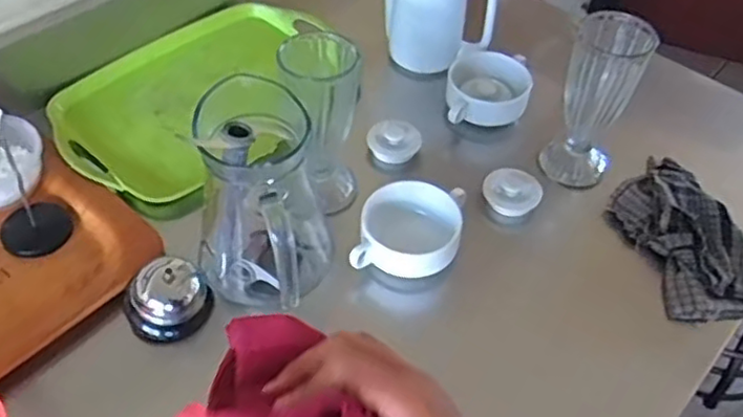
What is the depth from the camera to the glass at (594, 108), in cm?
78.4
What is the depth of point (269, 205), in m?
0.59
